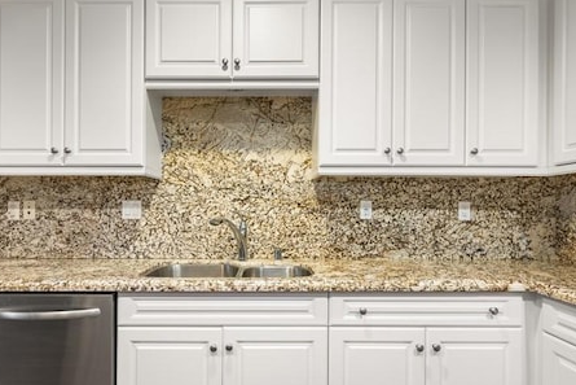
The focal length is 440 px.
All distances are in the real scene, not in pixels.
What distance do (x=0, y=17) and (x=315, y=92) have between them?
167 centimetres

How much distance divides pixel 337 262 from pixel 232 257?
62 cm

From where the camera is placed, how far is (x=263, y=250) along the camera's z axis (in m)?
2.60

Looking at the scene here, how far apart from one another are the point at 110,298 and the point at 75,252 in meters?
0.88

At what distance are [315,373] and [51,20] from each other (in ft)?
7.12

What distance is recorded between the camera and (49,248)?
100 inches

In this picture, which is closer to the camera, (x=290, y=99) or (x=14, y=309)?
(x=14, y=309)

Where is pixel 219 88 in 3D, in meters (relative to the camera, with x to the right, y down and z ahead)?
(-0.36, -0.54, 2.31)

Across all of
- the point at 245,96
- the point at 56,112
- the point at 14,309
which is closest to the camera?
the point at 14,309

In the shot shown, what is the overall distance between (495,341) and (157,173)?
1.90m

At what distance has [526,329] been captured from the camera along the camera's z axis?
6.42ft

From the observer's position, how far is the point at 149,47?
225cm

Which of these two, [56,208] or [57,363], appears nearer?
[57,363]

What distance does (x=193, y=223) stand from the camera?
8.52 ft

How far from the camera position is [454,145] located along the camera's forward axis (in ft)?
7.54

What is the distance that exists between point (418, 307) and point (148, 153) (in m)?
1.54

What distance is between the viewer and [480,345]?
194 centimetres

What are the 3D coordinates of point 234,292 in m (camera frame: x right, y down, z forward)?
(-0.23, 0.43, 1.88)

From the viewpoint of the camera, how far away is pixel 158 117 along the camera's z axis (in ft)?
8.30

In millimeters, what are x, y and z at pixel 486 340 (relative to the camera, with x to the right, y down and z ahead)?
(868, 651, 1939)

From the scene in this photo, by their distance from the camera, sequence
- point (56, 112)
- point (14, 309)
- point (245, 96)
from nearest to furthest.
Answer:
point (14, 309)
point (56, 112)
point (245, 96)

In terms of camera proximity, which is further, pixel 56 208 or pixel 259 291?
pixel 56 208

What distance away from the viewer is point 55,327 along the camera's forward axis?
1.81 metres
